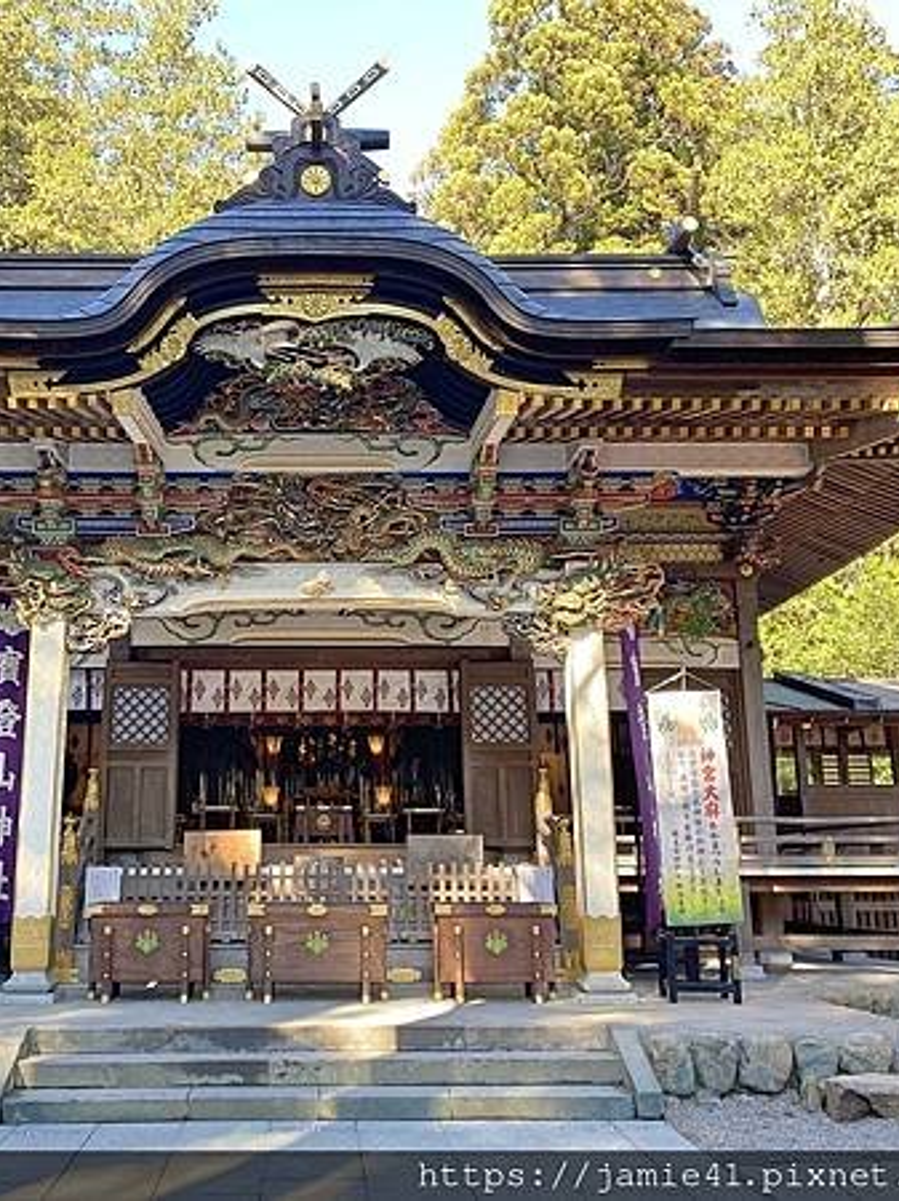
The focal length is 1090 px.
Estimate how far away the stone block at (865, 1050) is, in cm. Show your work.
Edge pixels: (837, 1053), (893, 1053)
Physical size ≈ 31.6 cm
Size in the image = 893 - 837 = 56 px
Depth = focal length × physical size / size in the image = 1090 × 31.6 / 56 = 615.1 cm
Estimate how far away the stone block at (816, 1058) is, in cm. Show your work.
Edge pixels: (811, 1036), (811, 1083)
Physical size ≈ 26.3 cm
Size in the image = 1083 - 1036 = 47 px
Depth = focal length × physical size / size in the image = 1090 × 26.3 / 47 = 609.9 cm
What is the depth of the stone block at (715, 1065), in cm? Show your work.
Edge pixels: (715, 1036), (715, 1095)
Physical size ≈ 33.0 cm
Size in the image = 1095 - 1036 = 59 px
Depth = focal length × physical size / size in the image = 1090 × 33.0 / 59 = 609.7 cm
